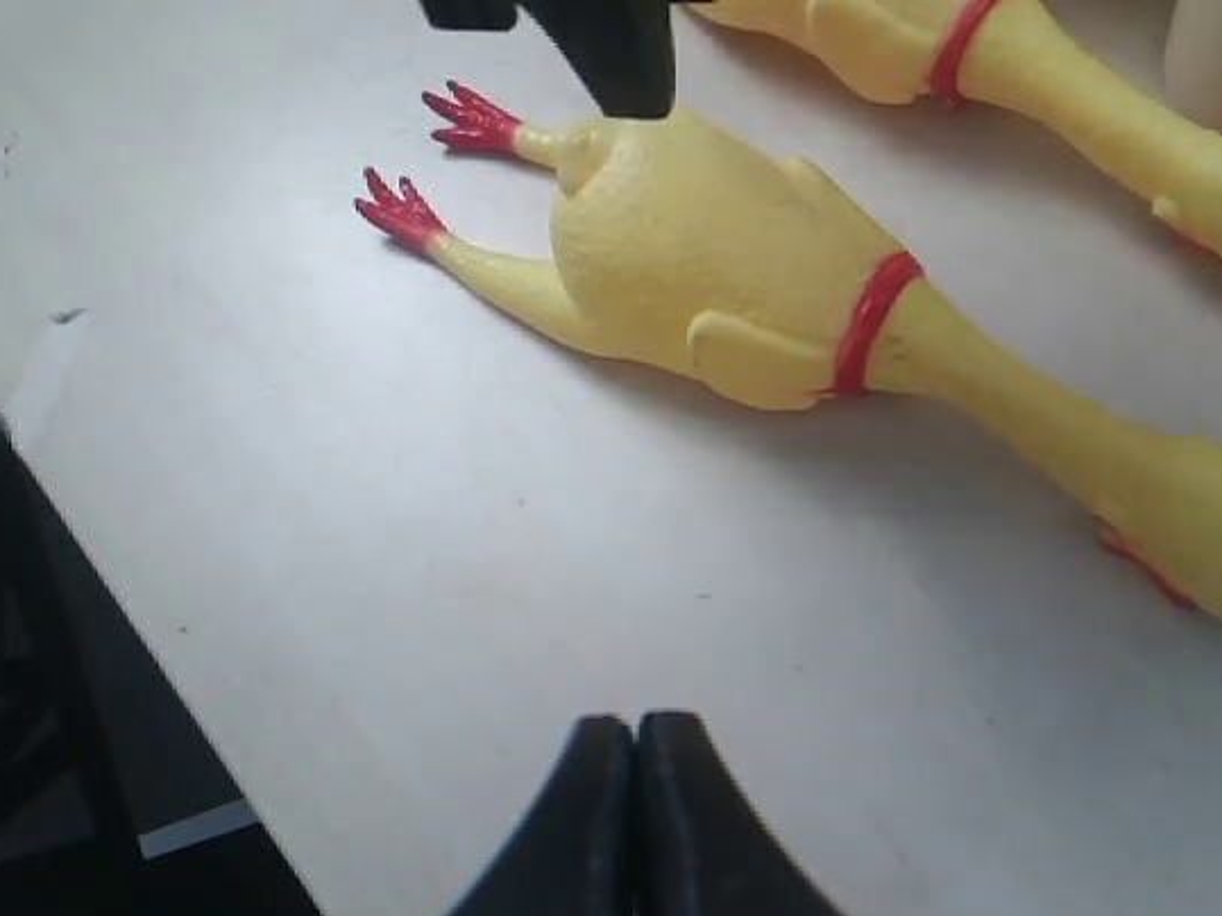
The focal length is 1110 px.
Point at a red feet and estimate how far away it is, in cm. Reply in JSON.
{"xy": [486, 125], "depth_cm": 46.8}
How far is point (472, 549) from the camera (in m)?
0.407
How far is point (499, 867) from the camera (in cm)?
8.5
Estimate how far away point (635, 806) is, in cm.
9.5
